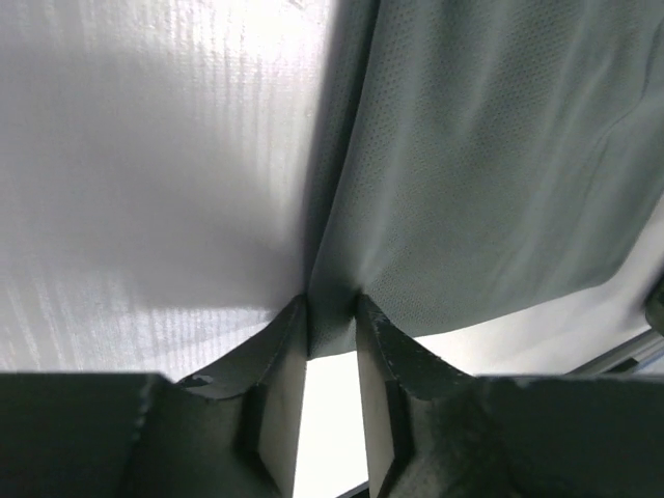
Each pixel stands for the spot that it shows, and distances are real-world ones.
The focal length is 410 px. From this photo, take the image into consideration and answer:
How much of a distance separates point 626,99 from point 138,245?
207 mm

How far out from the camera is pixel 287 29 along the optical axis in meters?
0.096

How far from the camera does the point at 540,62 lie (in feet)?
0.453

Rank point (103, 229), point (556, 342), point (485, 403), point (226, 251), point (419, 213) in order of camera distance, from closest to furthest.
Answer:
point (485, 403), point (103, 229), point (226, 251), point (419, 213), point (556, 342)

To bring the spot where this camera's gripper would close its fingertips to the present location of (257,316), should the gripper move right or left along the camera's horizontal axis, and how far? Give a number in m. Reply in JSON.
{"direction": "left", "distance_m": 0.023}

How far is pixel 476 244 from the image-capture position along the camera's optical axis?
17.4 cm

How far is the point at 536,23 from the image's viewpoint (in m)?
0.129

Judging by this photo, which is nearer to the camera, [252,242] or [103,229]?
[103,229]

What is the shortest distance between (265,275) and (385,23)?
0.265 ft

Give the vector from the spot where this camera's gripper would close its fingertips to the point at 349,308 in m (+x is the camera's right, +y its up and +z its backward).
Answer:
(0.009, -0.002, -0.002)

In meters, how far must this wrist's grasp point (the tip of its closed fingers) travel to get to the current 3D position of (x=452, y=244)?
0.059

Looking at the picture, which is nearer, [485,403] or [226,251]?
[485,403]

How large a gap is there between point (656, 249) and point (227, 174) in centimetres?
35.6

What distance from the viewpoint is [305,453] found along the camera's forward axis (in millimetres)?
216

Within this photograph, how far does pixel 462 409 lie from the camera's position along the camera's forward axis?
38 mm

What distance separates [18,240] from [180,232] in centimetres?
3.5

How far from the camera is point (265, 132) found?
107 mm

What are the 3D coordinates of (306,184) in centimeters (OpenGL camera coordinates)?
(-0.7, 2.2, -12.3)

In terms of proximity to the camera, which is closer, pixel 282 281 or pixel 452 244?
pixel 282 281

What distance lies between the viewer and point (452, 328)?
7.76 inches

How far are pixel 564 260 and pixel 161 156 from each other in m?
0.212

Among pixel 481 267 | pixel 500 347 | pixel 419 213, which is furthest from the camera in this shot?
pixel 500 347

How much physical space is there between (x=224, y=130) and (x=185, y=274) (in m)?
0.044

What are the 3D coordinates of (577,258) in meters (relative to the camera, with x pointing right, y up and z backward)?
(0.141, -0.001, -0.228)

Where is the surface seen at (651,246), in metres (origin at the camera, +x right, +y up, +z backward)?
(0.250, 0.008, -0.310)

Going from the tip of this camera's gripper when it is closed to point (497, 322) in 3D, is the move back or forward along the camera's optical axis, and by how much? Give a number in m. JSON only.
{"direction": "forward", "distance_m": 0.094}

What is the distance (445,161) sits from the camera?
0.143 metres
